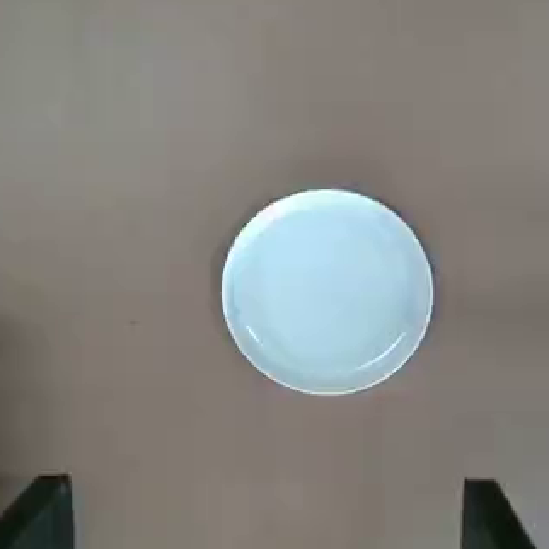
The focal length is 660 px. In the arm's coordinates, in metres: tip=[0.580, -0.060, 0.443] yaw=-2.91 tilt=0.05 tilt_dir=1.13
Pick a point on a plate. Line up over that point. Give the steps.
Plate: at (329, 290)
Going straight down, the gripper lands at: (320, 249)
Offset right in the picture ~ 0.008 m
Offset up in the picture ~ -0.037 m
Picture right, in the arm's axes = (cos(yaw), sin(yaw)) = (cos(-2.91), sin(-2.91)) = (-0.973, -0.230)
Picture up, in the arm's axes = (-sin(yaw), cos(yaw)) = (0.230, -0.973)
Move = offset right * picture right + offset up * picture up = 0.008 * (-0.973, -0.230) + (-0.037) * (0.230, -0.973) = (-0.016, 0.034) m
New position = tip + move = (0.580, -0.060) + (-0.016, 0.034) = (0.564, -0.026) m
Distance to move = sqrt((-0.016)**2 + 0.034**2) = 0.038 m
Lined up before moving (within 0.02 m)? 0.038 >= 0.02, so no
